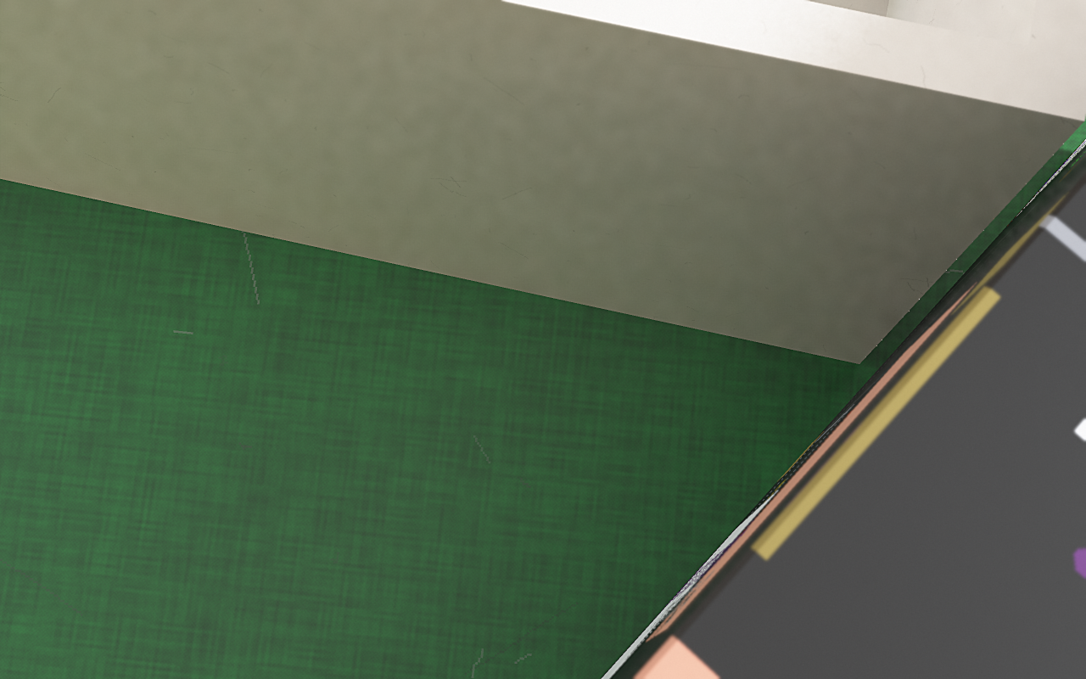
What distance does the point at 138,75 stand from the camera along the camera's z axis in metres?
0.309

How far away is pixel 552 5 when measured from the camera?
23.9 cm

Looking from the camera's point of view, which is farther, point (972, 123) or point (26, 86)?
point (26, 86)

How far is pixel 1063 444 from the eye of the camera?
0.194 meters

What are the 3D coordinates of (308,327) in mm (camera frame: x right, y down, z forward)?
(-58, -3, 402)

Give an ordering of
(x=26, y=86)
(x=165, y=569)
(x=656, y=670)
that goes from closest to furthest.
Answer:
1. (x=656, y=670)
2. (x=26, y=86)
3. (x=165, y=569)

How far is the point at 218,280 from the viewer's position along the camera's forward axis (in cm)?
40.5

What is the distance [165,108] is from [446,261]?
3.56 inches

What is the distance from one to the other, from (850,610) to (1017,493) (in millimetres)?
25

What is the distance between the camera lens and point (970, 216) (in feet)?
0.928

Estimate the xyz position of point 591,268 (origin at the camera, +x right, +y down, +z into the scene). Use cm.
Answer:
(1.1, -1.6, 37.0)

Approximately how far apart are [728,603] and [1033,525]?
0.038m

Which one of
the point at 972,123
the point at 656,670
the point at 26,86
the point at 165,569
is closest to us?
the point at 656,670

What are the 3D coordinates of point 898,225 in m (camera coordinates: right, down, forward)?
(0.065, -0.021, 0.296)

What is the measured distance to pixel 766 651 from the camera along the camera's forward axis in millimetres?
188

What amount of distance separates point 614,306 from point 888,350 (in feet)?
0.227

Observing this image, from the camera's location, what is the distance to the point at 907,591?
0.622ft

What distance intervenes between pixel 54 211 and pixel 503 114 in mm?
170

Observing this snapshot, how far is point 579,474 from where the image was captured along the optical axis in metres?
0.394

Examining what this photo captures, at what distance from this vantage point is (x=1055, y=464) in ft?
0.633

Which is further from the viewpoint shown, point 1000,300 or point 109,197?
point 109,197

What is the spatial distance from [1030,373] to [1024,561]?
0.023 m
